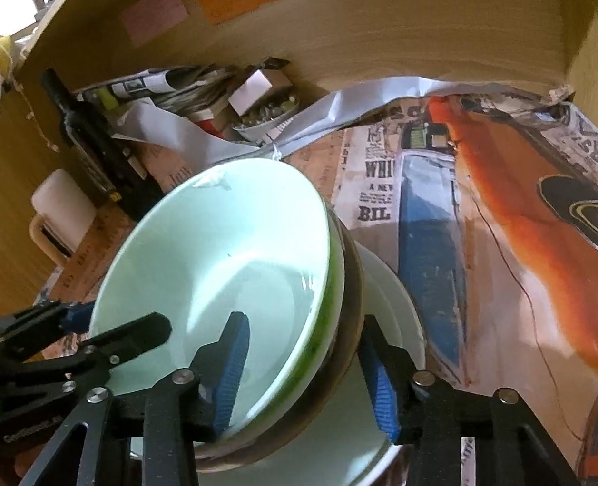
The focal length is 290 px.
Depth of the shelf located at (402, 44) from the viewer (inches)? about 12.5 in
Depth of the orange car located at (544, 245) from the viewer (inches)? about 6.4 in
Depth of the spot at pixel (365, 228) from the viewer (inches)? about 9.4 in
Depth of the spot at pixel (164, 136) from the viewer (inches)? about 14.6 in
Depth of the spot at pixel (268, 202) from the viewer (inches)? about 6.0 in
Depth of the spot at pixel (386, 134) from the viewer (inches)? about 13.3 in
